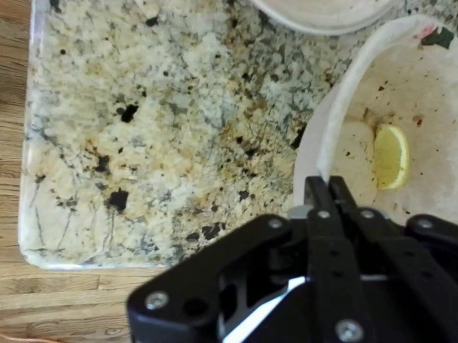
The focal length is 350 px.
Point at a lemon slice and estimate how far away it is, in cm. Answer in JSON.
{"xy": [391, 148], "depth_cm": 24.2}
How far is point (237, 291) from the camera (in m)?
0.103
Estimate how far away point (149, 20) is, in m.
0.284
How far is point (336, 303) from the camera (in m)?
0.076
